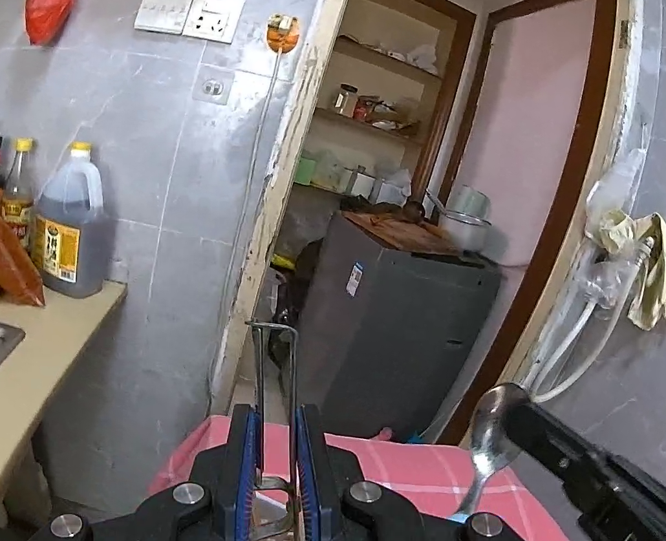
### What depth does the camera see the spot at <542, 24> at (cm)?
Approximately 124.5 centimetres.

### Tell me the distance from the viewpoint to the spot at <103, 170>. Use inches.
Approximately 23.3 inches.

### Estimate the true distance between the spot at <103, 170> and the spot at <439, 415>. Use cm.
Approximately 135.1 centimetres.

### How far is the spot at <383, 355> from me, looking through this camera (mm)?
Approximately 1253 millimetres.

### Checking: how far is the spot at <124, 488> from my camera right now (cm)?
Approximately 83.2 centimetres.

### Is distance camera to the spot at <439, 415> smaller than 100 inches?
Yes.

